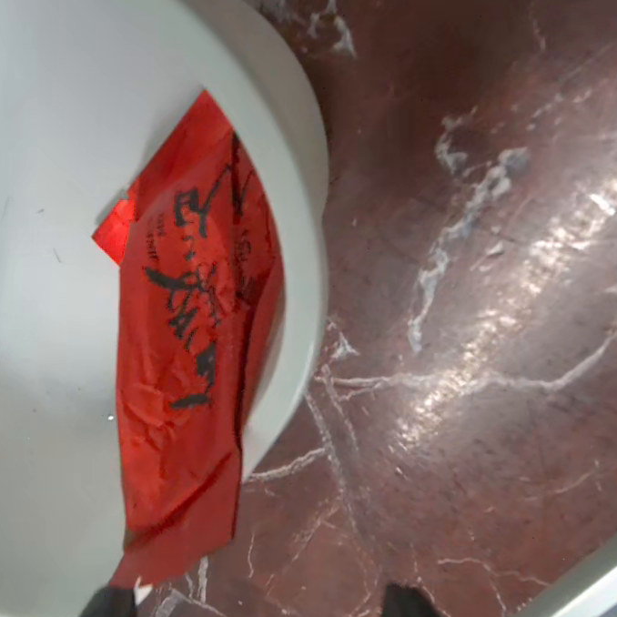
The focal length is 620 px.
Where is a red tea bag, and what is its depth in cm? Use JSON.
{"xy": [200, 318], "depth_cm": 12.1}
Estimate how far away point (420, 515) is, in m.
0.190
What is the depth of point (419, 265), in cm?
15.6
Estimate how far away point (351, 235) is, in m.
0.158
